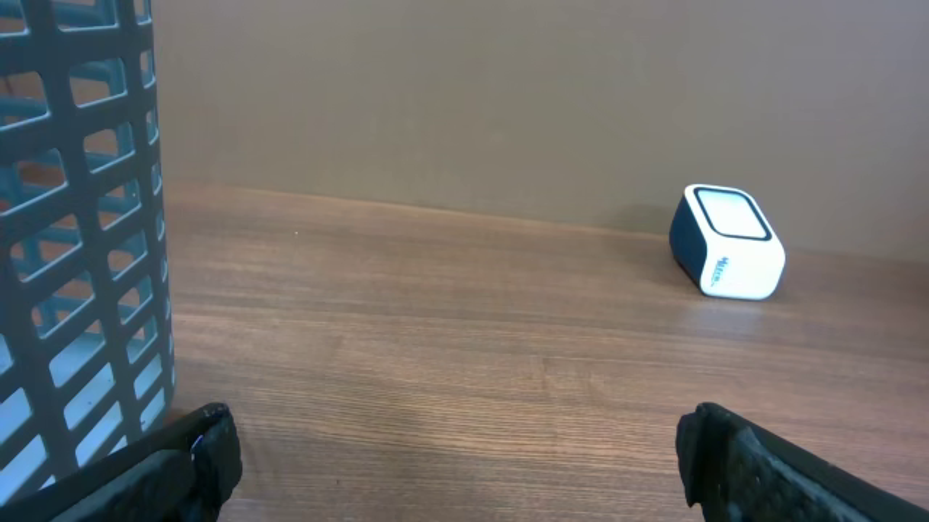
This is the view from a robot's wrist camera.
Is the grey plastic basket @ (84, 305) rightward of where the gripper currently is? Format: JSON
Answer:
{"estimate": false}
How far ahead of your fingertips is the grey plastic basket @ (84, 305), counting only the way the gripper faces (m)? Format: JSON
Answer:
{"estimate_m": 0.078}
